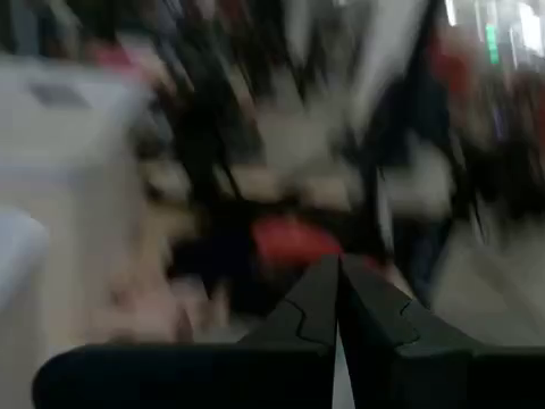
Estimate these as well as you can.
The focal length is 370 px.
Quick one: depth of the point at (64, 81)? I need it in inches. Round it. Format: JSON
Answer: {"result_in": 24}
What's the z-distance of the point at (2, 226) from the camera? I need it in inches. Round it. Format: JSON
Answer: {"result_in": 9}
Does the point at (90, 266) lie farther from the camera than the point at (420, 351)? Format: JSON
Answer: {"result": true}
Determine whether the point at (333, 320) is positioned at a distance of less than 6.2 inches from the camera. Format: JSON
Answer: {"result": true}
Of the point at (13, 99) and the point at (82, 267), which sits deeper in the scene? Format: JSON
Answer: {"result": "point at (13, 99)"}
